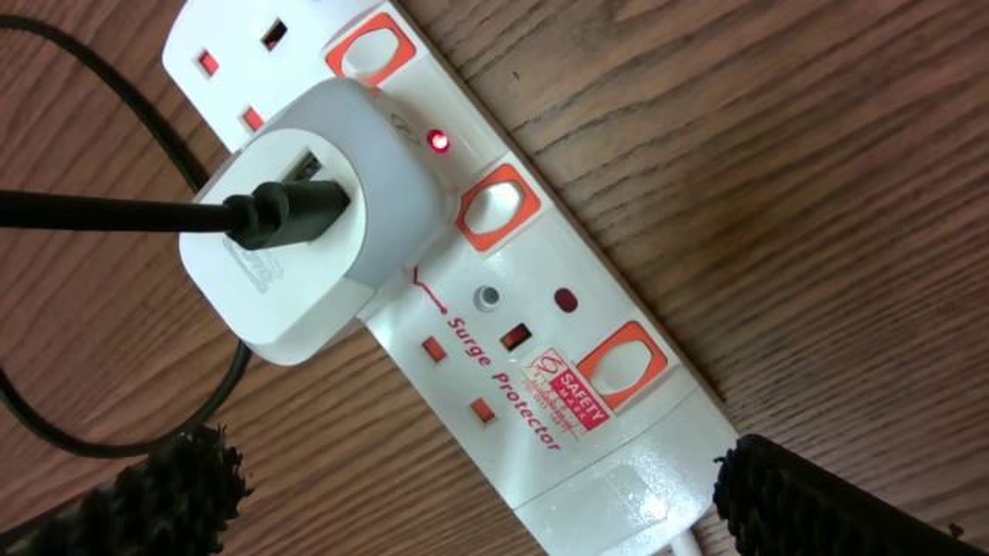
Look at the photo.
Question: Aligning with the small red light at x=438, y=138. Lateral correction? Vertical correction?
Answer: Left: 14 mm / up: 49 mm.

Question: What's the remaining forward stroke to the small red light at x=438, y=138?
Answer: Approx. 65 mm.

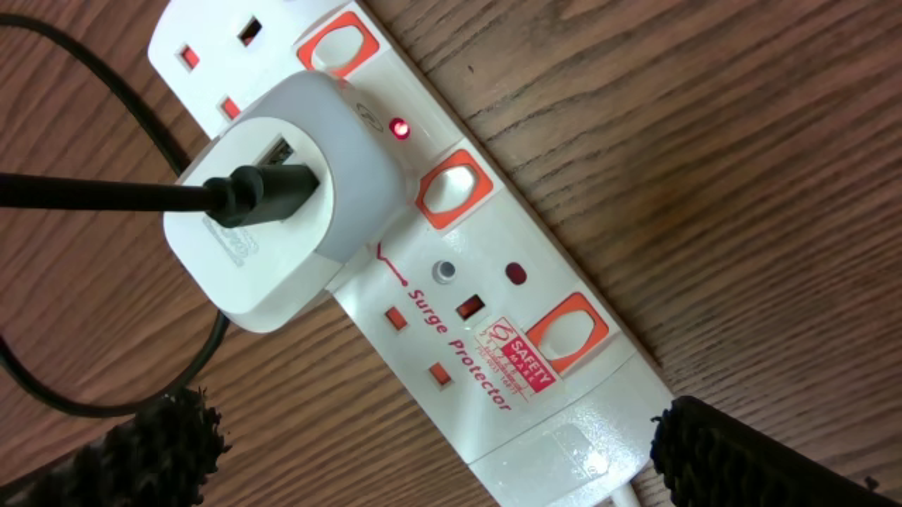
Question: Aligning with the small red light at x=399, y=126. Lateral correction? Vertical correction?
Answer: Left: 14 mm / up: 49 mm.

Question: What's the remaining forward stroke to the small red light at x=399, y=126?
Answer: Approx. 65 mm.

